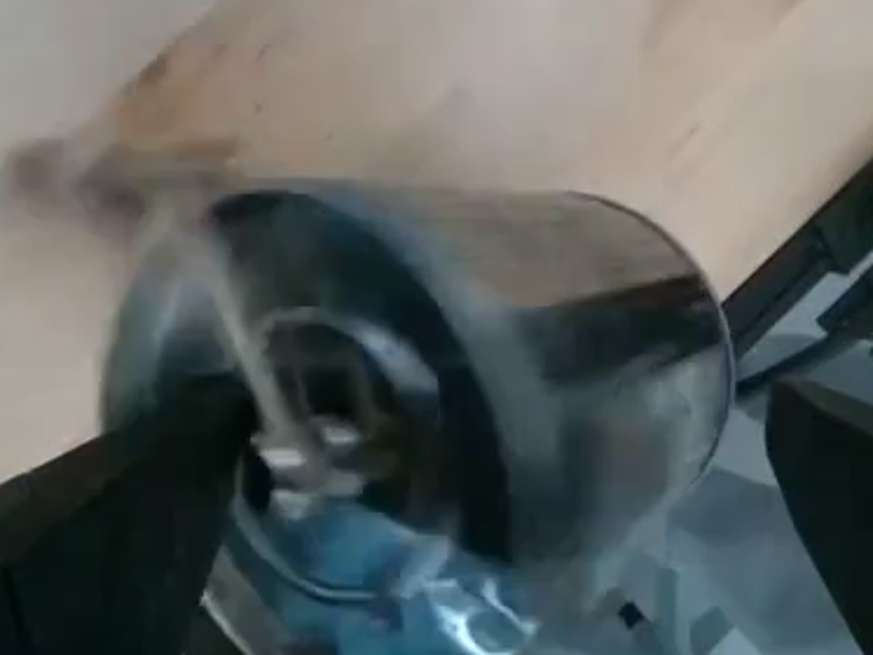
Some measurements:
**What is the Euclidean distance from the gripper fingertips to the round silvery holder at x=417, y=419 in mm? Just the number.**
14

